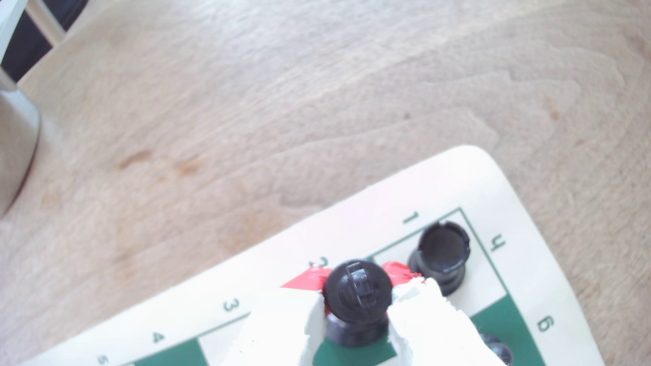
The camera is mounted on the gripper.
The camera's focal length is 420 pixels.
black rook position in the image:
column 442, row 251
